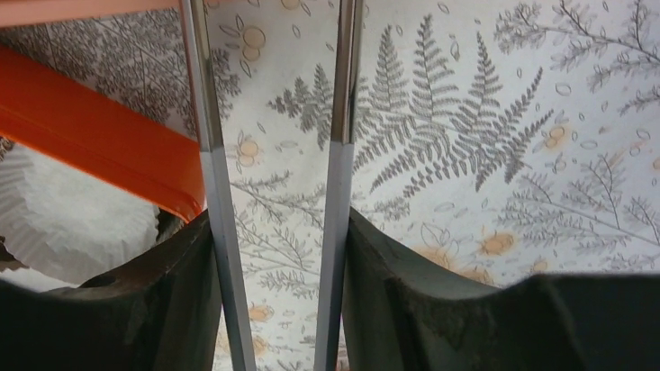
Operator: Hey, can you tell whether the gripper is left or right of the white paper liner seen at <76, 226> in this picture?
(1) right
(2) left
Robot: (1) right
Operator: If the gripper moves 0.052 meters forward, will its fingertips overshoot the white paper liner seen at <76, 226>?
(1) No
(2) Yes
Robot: (2) Yes
